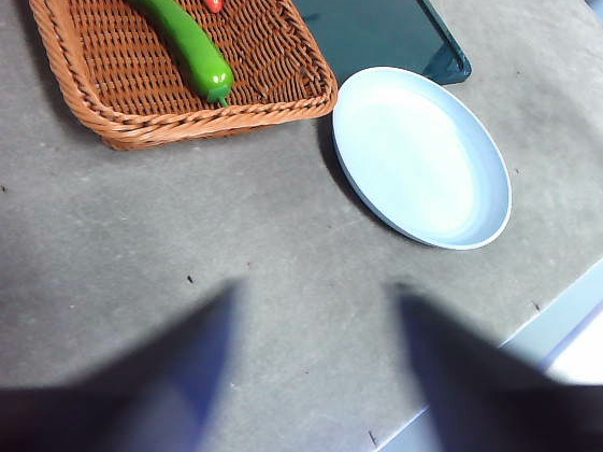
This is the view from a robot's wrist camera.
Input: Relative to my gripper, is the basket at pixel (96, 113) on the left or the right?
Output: That's left.
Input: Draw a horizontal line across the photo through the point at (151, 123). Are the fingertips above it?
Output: No.
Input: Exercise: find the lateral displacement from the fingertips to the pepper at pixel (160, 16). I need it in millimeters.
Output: Just about 119 mm left.
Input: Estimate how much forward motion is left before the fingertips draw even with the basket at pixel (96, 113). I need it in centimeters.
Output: Approximately 15.9 cm.
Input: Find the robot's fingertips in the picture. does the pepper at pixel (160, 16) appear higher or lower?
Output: In the picture, the pepper at pixel (160, 16) appears higher than the robot's fingertips.
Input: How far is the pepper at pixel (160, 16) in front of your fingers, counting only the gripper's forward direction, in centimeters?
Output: About 28.1 cm, forward only.
